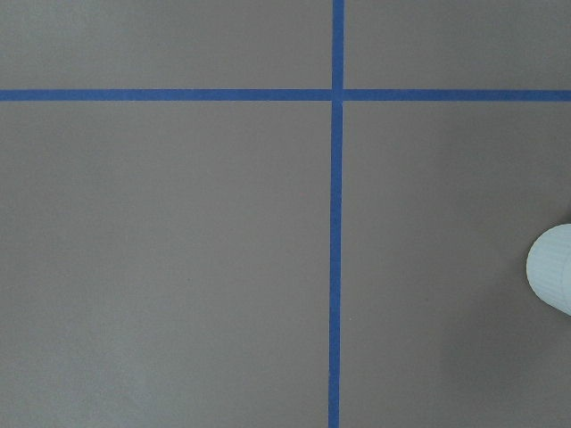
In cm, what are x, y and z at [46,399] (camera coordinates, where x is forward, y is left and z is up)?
(38.1, 22.1, -17.0)

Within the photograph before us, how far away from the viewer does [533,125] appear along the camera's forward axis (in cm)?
36.1

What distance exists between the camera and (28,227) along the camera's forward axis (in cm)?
37.1

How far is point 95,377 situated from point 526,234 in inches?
16.16

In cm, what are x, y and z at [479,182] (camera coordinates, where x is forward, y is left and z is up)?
(36.5, -17.0, 3.0)

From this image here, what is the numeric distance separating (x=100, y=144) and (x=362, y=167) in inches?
9.14

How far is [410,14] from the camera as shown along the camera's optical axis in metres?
0.357

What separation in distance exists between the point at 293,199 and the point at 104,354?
0.223m

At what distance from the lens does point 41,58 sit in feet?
1.188

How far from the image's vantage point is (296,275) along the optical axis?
0.371m

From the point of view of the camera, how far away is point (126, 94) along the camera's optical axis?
36.3 cm

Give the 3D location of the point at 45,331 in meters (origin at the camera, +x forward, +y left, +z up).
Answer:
(0.377, 0.220, -0.105)

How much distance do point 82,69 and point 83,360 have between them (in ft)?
0.856

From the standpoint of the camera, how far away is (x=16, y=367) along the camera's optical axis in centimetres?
37.9

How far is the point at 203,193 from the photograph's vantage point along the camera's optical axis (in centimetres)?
36.8

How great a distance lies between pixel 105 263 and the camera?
373 millimetres

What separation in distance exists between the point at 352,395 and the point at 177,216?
0.746ft

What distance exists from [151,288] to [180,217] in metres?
0.070
